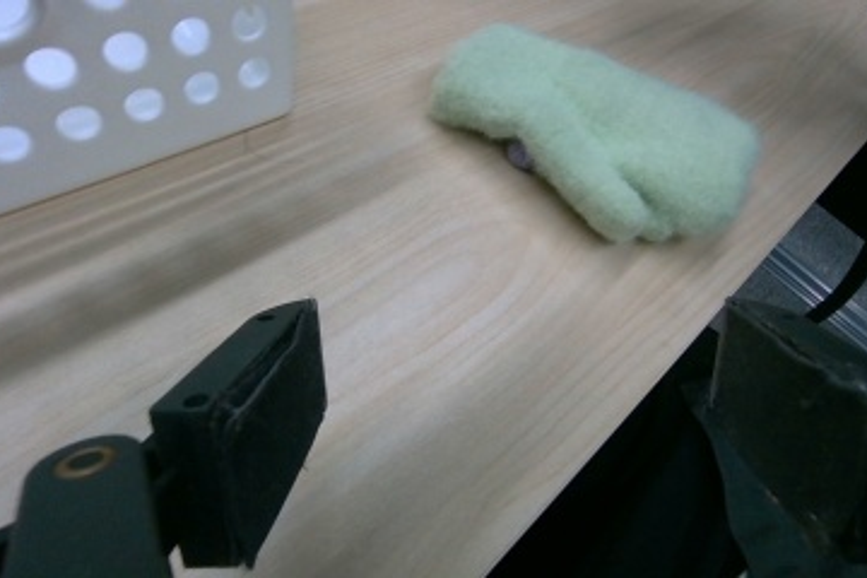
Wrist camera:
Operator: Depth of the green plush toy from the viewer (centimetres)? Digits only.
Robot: 17
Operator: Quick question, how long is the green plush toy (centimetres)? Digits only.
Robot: 11
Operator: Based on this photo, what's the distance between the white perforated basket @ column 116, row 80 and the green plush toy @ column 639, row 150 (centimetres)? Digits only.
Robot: 15
